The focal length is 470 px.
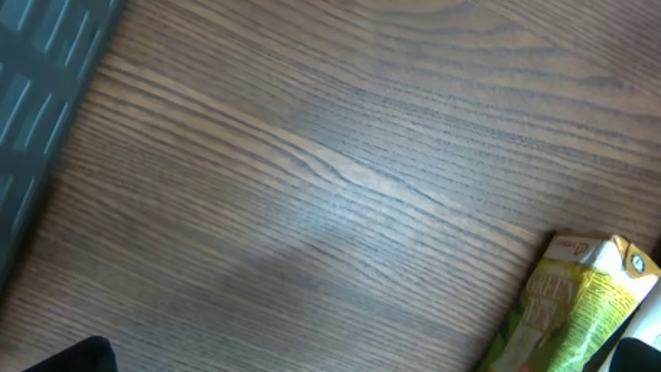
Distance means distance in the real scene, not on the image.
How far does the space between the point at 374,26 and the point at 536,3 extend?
0.357 ft

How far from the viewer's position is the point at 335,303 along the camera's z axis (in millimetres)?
270

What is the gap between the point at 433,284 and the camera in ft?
0.91

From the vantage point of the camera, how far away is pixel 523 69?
0.29m

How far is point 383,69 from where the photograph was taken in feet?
0.92

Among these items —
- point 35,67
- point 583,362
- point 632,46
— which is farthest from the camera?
point 632,46

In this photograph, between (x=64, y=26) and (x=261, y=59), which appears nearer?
(x=64, y=26)

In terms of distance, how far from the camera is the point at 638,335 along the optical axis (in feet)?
0.87

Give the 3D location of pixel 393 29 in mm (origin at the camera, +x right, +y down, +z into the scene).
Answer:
(38, -94, 283)

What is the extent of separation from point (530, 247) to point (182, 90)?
0.23 metres

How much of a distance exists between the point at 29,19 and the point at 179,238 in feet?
0.45

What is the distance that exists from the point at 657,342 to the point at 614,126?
0.14 m

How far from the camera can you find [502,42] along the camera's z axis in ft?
0.96

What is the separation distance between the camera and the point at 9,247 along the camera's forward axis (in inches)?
8.27

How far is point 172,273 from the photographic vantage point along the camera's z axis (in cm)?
26.0

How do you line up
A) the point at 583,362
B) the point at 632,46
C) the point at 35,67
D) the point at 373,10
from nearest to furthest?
the point at 35,67, the point at 583,362, the point at 373,10, the point at 632,46

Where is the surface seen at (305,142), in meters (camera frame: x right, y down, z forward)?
(-0.014, -0.025, 0.272)

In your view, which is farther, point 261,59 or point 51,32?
point 261,59

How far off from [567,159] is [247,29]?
21.3 cm

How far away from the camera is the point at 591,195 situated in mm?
295

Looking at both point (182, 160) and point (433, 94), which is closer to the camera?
point (182, 160)

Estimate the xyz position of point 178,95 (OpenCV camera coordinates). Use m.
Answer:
(-0.084, -0.050, 0.265)

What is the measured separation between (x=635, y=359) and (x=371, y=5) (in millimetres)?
248
